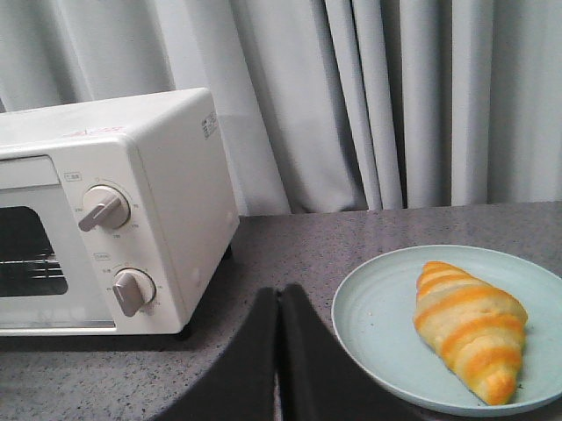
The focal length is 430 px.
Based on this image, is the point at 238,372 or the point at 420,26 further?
the point at 420,26

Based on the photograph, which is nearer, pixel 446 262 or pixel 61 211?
pixel 61 211

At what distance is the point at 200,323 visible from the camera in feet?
1.446

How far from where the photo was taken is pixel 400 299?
1.377 ft

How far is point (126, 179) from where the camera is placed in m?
0.329

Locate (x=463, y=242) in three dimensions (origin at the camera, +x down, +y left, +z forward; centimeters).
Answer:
(4.8, -20.8, 50.3)

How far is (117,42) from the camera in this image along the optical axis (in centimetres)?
59.3

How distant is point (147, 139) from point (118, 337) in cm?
21.7

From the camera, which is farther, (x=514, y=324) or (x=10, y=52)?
(x=10, y=52)

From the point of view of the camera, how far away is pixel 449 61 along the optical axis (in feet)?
1.759

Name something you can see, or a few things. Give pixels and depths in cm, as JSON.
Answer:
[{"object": "bread", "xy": [471, 326], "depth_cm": 31.8}, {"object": "pale green plate", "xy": [378, 324], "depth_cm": 39.2}]

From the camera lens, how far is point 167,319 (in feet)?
1.255

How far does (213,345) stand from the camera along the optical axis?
1.336 feet

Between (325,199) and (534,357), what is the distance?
37.0cm

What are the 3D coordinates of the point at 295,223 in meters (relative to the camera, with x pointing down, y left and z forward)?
(0.031, -0.016, 0.617)

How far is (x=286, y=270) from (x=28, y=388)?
275 mm

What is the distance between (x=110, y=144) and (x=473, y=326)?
299mm

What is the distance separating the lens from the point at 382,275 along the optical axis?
1.467 ft
